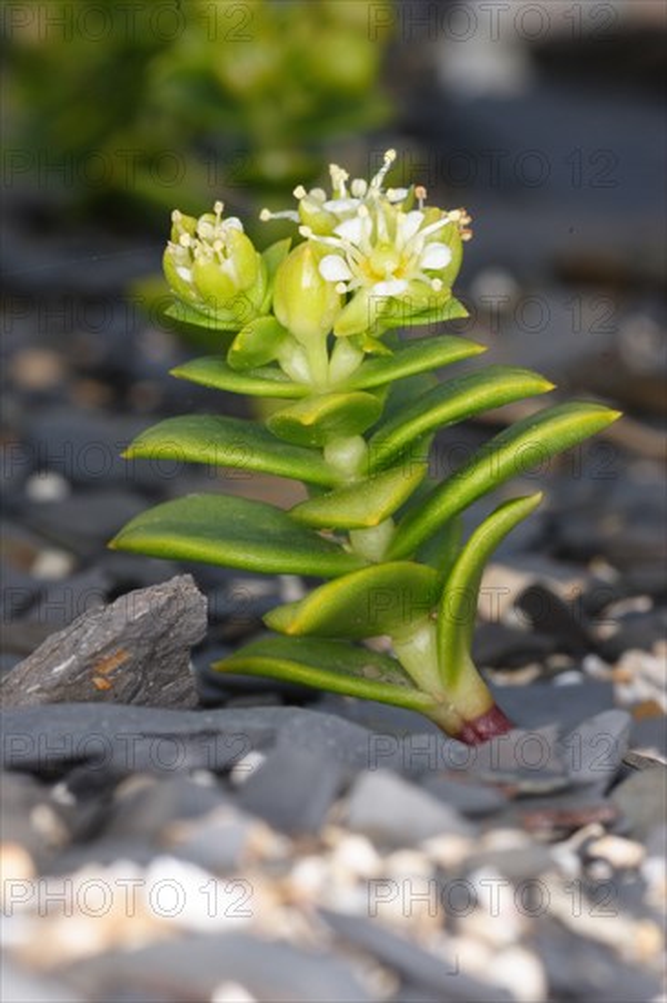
range to the flower cluster at pixel x=328, y=263 = 7.9 inches
the succulent plant at pixel x=352, y=442 camera distance = 8.2 inches
the slate pebble at pixel x=400, y=821 range from camera = 7.3 inches
camera range to the black rock at pixel x=292, y=788 = 7.4 inches
camera-to-point at x=305, y=363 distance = 8.2 inches
measured depth of the green fleshy leaf at pixel x=234, y=537 = 8.2 inches
spatial distance the flower cluster at pixel x=328, y=263 to the black rock at pixel x=292, y=788 = 1.6 inches
depth reading for the point at x=150, y=761 = 7.7 inches
